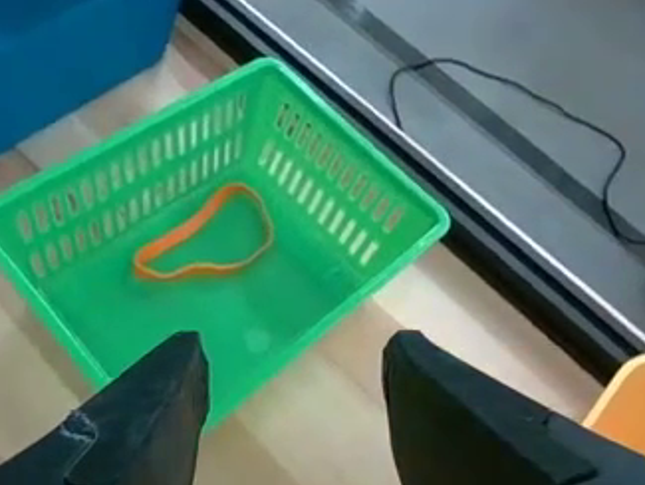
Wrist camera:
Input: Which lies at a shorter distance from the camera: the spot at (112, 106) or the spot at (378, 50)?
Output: the spot at (112, 106)
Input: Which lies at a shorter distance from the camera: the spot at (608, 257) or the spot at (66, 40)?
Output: the spot at (66, 40)
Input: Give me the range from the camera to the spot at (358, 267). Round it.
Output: 30 centimetres
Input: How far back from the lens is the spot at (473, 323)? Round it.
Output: 31 centimetres
